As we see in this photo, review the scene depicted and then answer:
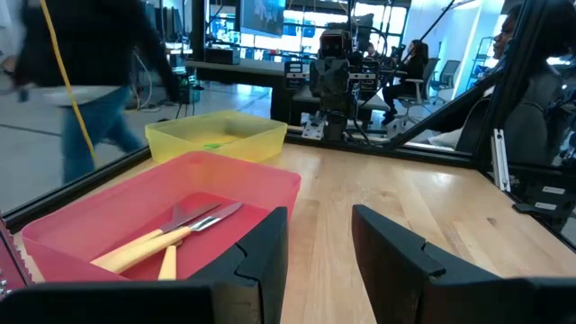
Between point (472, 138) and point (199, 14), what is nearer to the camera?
point (472, 138)

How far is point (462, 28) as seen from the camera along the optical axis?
12.413 ft

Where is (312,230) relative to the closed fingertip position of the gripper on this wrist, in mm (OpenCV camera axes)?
(21, 73, 300)

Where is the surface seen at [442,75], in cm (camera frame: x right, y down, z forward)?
(206.5, -122.0, 393.1)

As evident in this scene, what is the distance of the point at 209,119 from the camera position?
718mm

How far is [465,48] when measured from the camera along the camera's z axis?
378.8cm

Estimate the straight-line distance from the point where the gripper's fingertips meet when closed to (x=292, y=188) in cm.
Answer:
29.2

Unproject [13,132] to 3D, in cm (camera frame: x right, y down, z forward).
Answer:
(-282.7, -33.0, 295.2)

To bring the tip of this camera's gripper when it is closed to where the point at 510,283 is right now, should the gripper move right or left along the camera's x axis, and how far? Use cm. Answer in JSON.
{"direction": "right", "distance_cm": 1.9}

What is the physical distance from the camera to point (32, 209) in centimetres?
36.8

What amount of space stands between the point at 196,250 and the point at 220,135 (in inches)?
18.16

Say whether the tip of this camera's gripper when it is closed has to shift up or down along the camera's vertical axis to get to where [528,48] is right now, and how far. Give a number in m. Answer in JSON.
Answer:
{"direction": "up", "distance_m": 0.262}

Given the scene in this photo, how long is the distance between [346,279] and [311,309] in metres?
0.062

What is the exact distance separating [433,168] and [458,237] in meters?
0.294

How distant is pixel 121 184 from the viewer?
34.4cm

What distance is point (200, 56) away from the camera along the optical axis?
3.689 feet

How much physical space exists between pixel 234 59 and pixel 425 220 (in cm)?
92.4

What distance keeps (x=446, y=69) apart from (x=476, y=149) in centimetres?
381.0

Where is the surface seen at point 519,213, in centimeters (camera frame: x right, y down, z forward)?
(40.9, 8.7, 51.4)

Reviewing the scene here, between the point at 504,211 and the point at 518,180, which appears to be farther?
the point at 518,180

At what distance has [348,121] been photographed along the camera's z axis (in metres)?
0.797

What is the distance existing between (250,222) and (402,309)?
35.4cm

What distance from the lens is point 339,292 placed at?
12.08 inches

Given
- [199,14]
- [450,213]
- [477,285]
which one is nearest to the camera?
[477,285]

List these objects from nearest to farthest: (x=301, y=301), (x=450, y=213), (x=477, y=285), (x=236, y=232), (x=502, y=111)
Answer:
1. (x=477, y=285)
2. (x=301, y=301)
3. (x=236, y=232)
4. (x=450, y=213)
5. (x=502, y=111)

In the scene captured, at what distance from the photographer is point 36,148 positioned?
8.625 ft

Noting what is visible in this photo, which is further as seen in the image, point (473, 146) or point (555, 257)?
point (473, 146)
